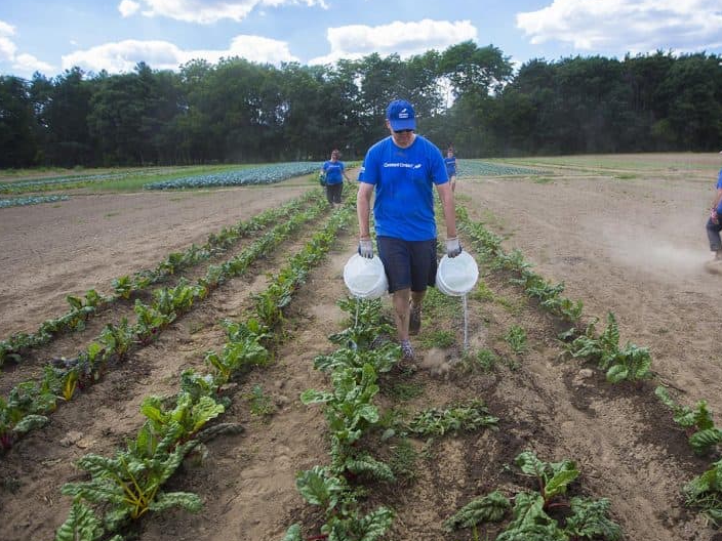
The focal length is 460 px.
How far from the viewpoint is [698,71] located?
5624 cm

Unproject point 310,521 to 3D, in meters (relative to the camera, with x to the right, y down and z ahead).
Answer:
(-0.29, 1.47, 2.73)

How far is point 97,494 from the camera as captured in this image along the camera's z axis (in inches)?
111

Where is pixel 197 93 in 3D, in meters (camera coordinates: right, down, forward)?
(-24.03, -26.48, 71.49)

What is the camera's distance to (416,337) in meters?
5.18

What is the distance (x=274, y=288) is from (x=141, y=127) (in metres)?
72.2

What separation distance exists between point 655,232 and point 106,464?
11.3m

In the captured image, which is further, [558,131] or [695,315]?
[558,131]

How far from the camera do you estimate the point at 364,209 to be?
164 inches

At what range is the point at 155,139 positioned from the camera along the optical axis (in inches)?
2738

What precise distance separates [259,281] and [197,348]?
2.70 m

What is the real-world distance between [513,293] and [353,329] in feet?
8.97

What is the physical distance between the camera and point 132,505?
2851 millimetres

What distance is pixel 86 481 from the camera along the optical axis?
3.35 metres

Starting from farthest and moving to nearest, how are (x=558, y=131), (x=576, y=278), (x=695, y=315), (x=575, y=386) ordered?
1. (x=558, y=131)
2. (x=576, y=278)
3. (x=695, y=315)
4. (x=575, y=386)

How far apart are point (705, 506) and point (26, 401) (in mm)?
4953

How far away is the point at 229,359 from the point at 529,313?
3.61 meters

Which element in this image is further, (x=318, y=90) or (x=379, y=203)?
(x=318, y=90)

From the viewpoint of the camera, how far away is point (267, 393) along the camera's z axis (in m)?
4.28

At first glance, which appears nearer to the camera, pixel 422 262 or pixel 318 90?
pixel 422 262

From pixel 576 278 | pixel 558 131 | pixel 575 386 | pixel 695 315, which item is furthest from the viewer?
pixel 558 131

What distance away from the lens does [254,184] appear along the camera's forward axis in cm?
2927

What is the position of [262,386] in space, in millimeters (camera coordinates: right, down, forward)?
(-898, 1084, 4385)
